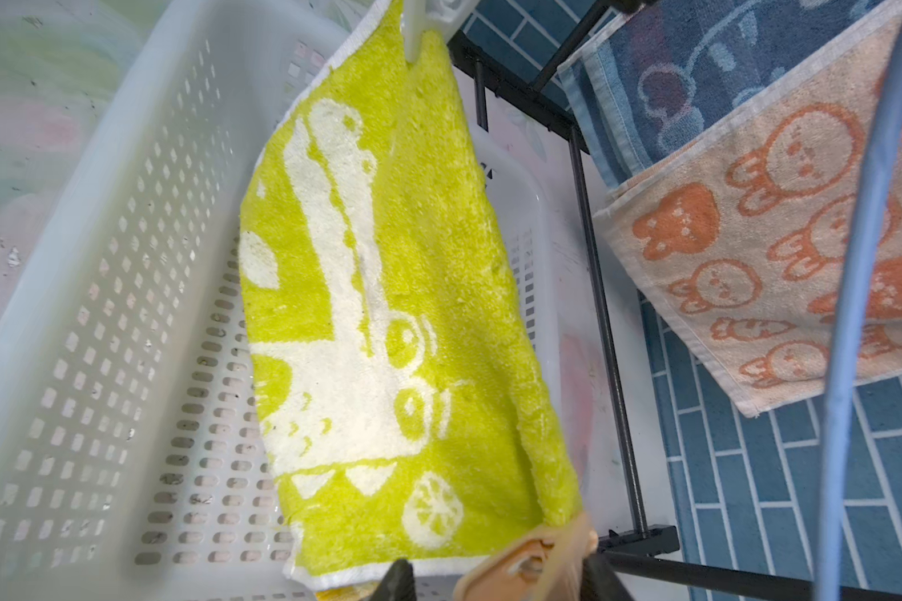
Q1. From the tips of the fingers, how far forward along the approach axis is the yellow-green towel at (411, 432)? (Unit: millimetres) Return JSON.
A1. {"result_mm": 103}

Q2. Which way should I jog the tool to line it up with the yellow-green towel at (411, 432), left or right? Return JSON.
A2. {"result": "left"}

